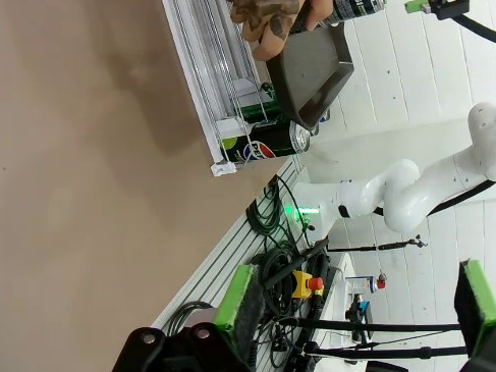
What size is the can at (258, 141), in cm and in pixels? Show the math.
True span ≈ 13.6 cm
Edges: (224, 148), (309, 133)
Span in pixels = √((309 − 224)² + (148 − 133)²) = 86 px
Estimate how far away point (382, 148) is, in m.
2.119
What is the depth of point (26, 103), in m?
0.288
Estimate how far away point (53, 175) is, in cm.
31.2
